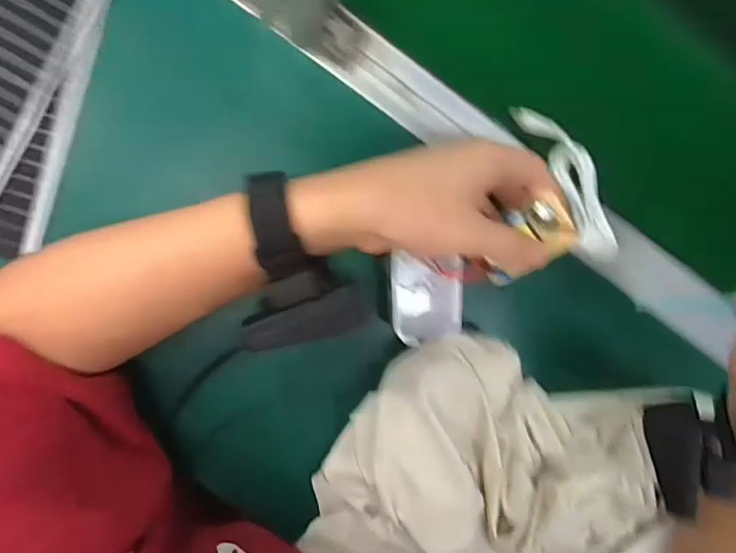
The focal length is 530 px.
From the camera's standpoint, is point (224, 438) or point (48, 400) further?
point (224, 438)

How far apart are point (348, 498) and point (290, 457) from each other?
0.166ft

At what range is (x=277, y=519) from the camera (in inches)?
14.50

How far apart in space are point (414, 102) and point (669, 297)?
0.777 feet

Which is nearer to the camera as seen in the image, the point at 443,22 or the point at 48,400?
the point at 48,400

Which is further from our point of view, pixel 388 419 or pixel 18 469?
pixel 388 419

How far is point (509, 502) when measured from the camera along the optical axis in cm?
35.2

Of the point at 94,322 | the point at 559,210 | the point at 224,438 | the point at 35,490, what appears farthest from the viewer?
the point at 224,438

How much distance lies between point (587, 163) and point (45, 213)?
0.374m

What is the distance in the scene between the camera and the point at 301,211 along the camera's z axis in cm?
27.1

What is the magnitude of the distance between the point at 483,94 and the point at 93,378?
0.387 m

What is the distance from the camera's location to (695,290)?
0.389m

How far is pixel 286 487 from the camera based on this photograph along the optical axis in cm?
37.3

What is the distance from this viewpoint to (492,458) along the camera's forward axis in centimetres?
34.8

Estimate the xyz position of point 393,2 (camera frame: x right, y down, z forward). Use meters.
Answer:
(0.022, -0.236, 0.465)

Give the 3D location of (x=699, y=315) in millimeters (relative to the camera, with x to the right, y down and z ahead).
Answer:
(239, 29, 388)

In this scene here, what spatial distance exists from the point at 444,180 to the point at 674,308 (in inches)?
8.94

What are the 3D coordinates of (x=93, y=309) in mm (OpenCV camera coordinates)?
(-147, 18, 277)

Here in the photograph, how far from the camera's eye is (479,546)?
375 mm

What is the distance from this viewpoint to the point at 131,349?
29.3cm

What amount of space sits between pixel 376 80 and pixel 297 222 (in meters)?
0.156

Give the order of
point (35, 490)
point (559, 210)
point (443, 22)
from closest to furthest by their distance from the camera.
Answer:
point (35, 490) → point (559, 210) → point (443, 22)

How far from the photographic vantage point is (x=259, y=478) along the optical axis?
36.9 centimetres
